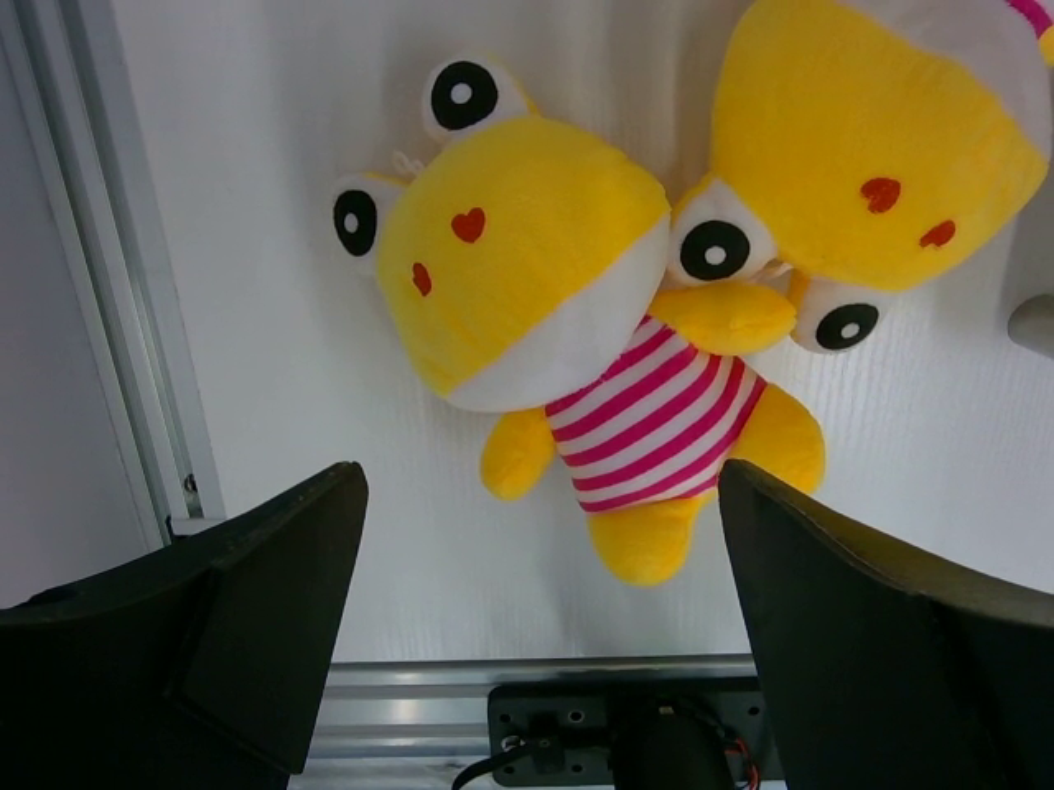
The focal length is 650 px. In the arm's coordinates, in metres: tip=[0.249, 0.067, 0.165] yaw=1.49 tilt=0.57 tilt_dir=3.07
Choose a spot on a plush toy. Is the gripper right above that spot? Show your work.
Plush toy: pixel (517, 255)
Where the gripper would land: (542, 382)
Gap right in the image: about -0.007 m
Gap up in the image: about 0.045 m
Image right, in the arm's axes = (cos(yaw), sin(yaw)) = (cos(1.49), sin(1.49)) = (0.081, 0.997)
Image up, in the arm's axes = (-sin(yaw), cos(yaw)) = (-0.997, 0.081)
Move = gap right * image right + gap up * image up = -0.007 * (0.081, 0.997) + 0.045 * (-0.997, 0.081) = (-0.045, -0.003) m
Target = tip + move = (0.249, 0.067) + (-0.045, -0.003) = (0.204, 0.064) m
Length of the move = sqrt((-0.045)^2 + (-0.003)^2) = 0.045 m
Lined up (within 0.02 m)? 0.045 >= 0.02, so no
